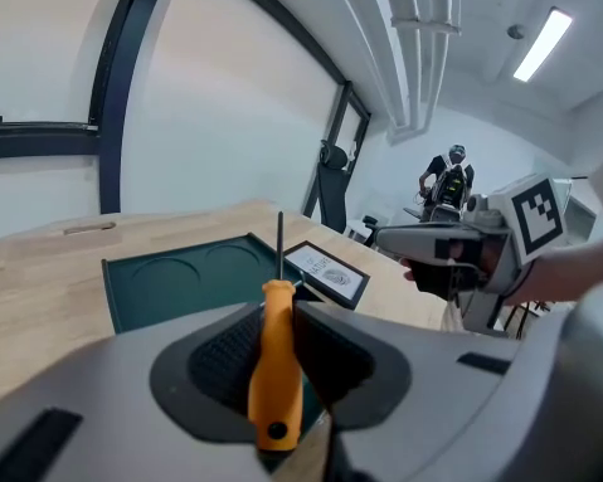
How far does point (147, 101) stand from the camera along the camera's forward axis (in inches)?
17.20

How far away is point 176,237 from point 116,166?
1.350 ft

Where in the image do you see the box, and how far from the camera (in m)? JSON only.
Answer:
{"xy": [184, 281], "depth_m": 0.202}

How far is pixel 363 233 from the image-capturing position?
6.764 feet

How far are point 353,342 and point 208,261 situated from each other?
0.233m

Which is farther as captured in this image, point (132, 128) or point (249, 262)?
point (132, 128)

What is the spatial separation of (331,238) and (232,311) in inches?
22.93

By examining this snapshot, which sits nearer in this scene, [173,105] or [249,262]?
[249,262]

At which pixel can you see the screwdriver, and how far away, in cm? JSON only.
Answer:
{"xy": [275, 363], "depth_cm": 10.3}

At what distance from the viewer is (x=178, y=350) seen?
0.182ft

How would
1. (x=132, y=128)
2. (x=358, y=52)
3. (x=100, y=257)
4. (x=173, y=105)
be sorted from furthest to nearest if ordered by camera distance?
(x=358, y=52)
(x=173, y=105)
(x=132, y=128)
(x=100, y=257)

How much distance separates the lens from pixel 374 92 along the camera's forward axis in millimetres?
1474

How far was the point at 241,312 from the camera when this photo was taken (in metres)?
0.098

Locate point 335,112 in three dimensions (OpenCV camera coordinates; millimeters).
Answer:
(347, -1162, 1513)

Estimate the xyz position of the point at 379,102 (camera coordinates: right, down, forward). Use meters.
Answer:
(0.896, -1.448, 1.689)

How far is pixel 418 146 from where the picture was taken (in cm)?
266.9

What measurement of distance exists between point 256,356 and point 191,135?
2.914 feet

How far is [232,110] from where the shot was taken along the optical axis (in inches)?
29.80

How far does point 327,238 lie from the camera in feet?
2.133
